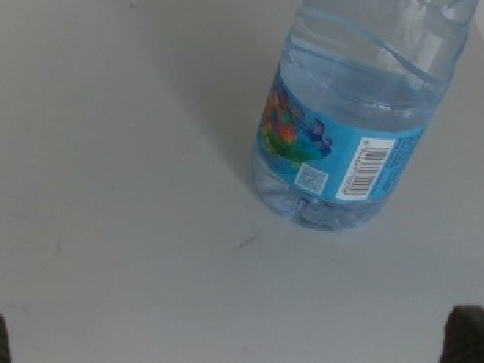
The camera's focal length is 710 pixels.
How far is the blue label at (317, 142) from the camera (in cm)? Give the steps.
Physical size ≈ 6.0 cm
Opposite edges: (261, 122), (401, 173)
Apparent size = sqrt((401 - 261)^2 + (173 - 122)^2) = 149 px
Distance from the camera = focal length * physical size / apparent size = 710 * 6.0 / 149 = 28.6 cm
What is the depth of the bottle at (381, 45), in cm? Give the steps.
Physical size ≈ 6.1 cm
Opposite edges: (298, 12), (451, 74)
Apparent size = sqrt((451 - 298)^2 + (74 - 12)^2) = 165 px
Distance from the camera = focal length * physical size / apparent size = 710 * 6.1 / 165 = 26.2 cm
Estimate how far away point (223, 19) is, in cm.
42.2
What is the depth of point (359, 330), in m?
0.27
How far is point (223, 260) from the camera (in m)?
0.28
